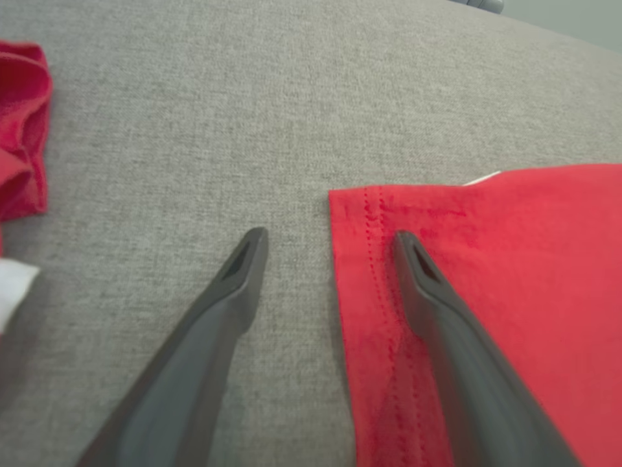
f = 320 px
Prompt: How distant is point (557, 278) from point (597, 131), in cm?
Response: approx. 11.4cm

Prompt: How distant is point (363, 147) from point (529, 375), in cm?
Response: approx. 9.5cm

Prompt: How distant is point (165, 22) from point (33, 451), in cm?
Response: approx. 15.6cm

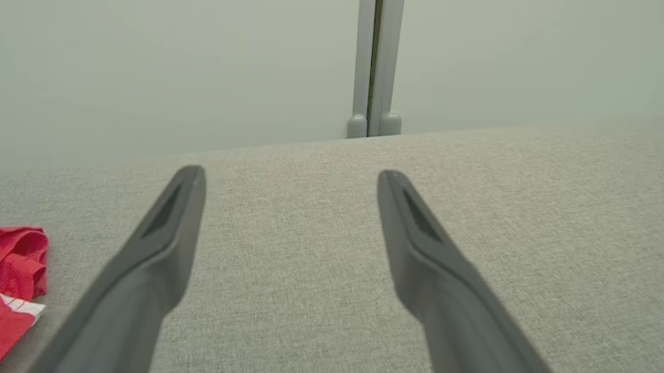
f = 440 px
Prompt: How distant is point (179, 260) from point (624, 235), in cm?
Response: approx. 35.4cm

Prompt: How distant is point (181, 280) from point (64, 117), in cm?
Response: approx. 78.1cm

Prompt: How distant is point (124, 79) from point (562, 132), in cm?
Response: approx. 66.2cm

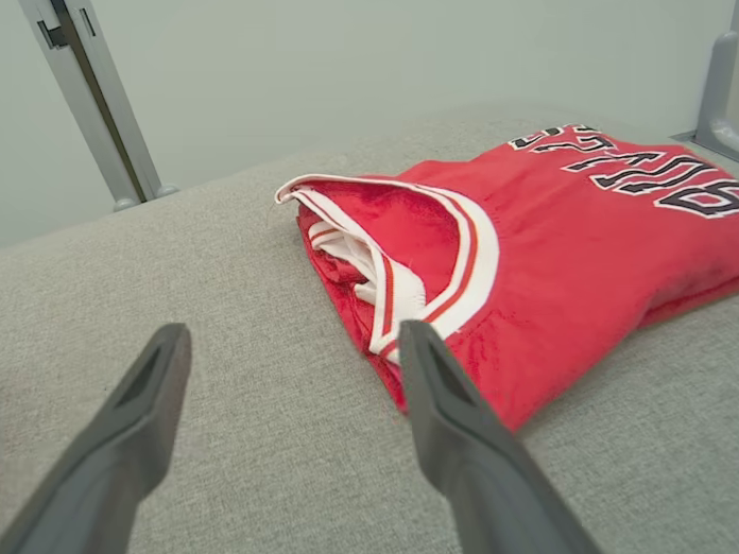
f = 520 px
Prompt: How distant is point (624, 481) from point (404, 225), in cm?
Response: approx. 15.2cm

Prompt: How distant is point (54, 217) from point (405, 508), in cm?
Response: approx. 77.8cm

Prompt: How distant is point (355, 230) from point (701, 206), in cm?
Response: approx. 15.6cm

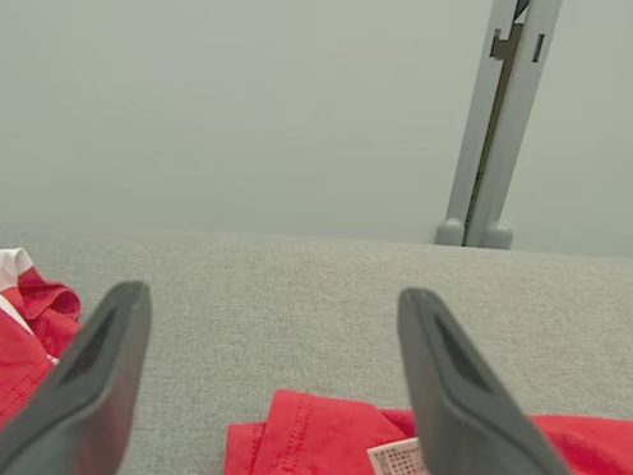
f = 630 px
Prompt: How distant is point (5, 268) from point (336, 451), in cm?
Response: approx. 19.2cm

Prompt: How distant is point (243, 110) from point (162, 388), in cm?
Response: approx. 57.4cm

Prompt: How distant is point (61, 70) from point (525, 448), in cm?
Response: approx. 83.0cm

